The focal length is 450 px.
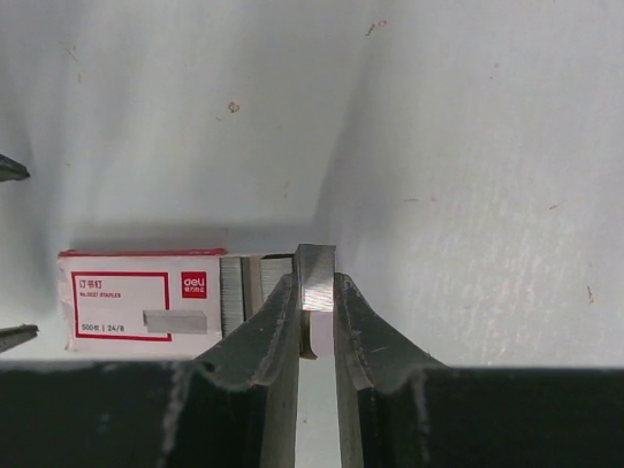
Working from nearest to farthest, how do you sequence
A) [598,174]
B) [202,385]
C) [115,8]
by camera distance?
[202,385]
[598,174]
[115,8]

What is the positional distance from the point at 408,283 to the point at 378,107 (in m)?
0.065

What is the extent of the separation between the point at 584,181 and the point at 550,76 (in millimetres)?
37

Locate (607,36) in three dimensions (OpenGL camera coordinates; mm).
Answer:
(97, 65, -144)

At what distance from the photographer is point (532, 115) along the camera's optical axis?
0.151 m

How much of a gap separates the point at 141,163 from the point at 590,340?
18.0cm

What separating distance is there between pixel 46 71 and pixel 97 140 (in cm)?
3.5

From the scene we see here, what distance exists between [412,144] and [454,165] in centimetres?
1.6

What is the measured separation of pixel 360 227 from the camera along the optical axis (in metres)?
0.167

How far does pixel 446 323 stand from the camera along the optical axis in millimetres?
165

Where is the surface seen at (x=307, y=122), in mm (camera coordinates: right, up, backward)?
(-1, 41, -166)

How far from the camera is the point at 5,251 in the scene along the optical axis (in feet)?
0.645

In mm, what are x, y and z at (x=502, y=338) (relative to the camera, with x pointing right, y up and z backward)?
(69, -38, -161)

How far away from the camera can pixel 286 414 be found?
8.4cm

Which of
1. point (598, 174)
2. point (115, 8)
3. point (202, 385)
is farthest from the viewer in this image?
point (115, 8)

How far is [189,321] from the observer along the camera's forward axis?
0.567ft

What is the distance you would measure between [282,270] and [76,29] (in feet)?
0.414

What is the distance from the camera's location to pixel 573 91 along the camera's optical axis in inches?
5.82

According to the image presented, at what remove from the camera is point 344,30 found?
16.0 centimetres

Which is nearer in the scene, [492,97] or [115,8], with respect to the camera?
[492,97]

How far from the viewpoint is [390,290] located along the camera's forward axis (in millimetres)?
168

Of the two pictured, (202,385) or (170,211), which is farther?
(170,211)

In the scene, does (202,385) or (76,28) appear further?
(76,28)
